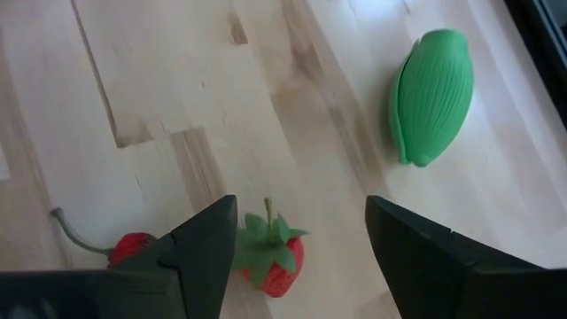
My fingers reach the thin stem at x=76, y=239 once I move 4 inches to the left, 1 inch down and 1 inch forward.
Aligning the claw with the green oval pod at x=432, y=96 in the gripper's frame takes 3 inches to the right and 1 inch up.
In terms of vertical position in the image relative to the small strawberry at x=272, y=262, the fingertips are further up.
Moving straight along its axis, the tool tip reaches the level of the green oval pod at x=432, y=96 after 3 inches.
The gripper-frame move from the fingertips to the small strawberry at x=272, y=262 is 1 inch to the left, 1 inch down and 0 inches forward.
